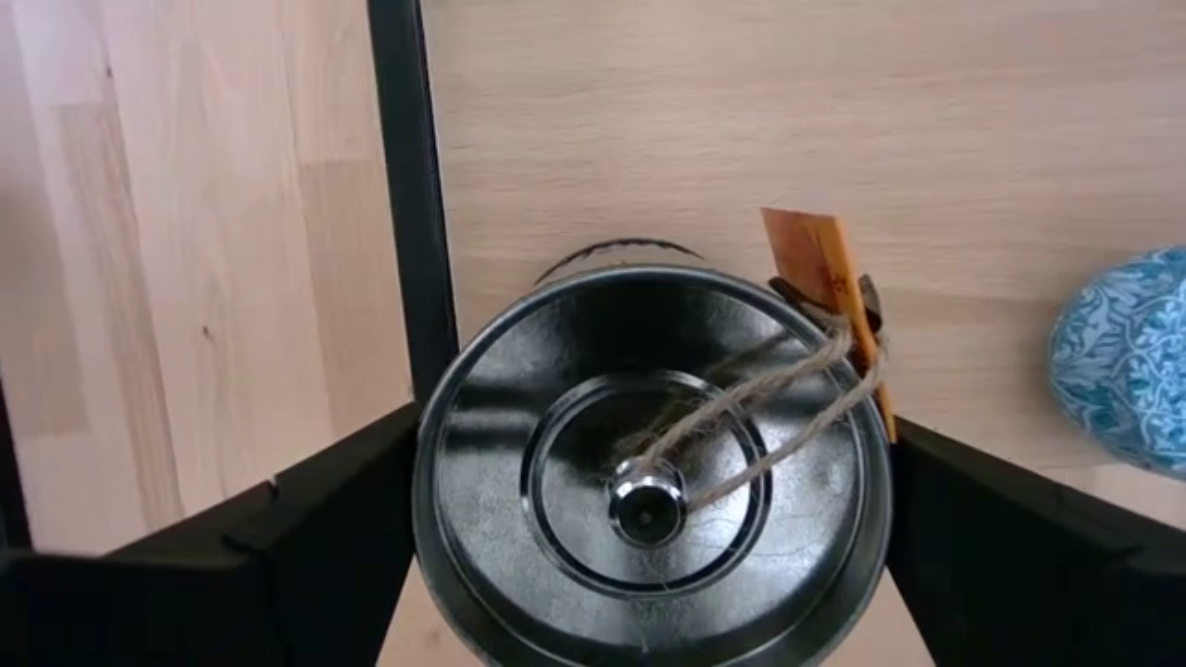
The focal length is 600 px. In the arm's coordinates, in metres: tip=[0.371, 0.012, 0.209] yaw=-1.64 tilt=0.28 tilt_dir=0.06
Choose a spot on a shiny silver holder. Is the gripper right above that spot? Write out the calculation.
Shiny silver holder: pixel (647, 491)
Spot straight below the gripper: (649, 435)
Gap right in the image: about -0.002 m
Gap up in the image: about -0.001 m
Image right, in the arm's axes = (cos(yaw), sin(yaw)) = (cos(-1.64), sin(-1.64)) = (-0.069, -0.998)
Image up, in the arm's axes = (-sin(yaw), cos(yaw)) = (0.998, -0.069)
Move = gap right * image right + gap up * image up = -0.002 * (-0.069, -0.998) + (-0.001) * (0.998, -0.069) = (-0.001, 0.002) m
New position = tip + move = (0.371, 0.012) + (-0.001, 0.002) = (0.370, 0.014) m
Distance to move = sqrt((-0.001)^2 + 0.002^2) = 0.002 m
Lined up (within 0.02 m)? 0.002 < 0.02, so yes
